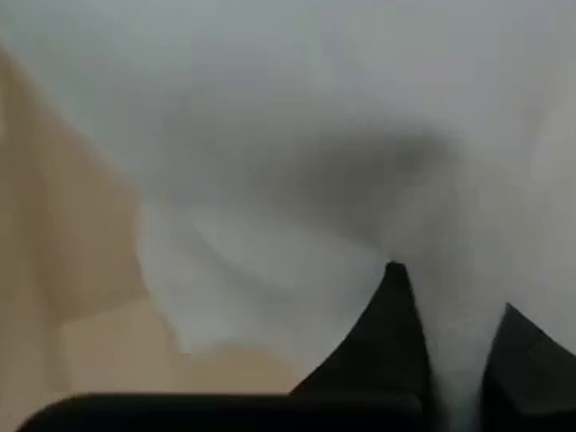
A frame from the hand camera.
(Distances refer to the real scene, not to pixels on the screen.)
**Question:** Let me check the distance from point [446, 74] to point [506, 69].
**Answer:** 0.020m

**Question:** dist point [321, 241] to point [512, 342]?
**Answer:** 0.123m

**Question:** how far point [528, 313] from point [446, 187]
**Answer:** 0.050m

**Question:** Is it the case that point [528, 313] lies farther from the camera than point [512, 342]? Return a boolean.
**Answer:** true

